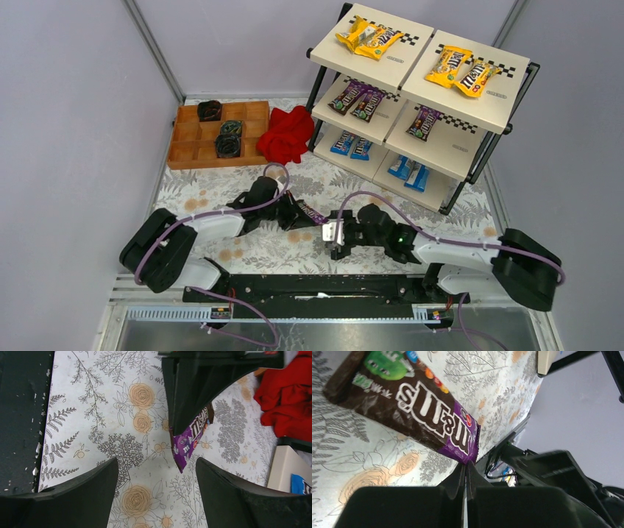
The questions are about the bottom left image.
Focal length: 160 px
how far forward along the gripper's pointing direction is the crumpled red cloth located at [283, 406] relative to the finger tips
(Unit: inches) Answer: I'd say 7.0 in.
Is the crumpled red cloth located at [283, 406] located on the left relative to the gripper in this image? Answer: no
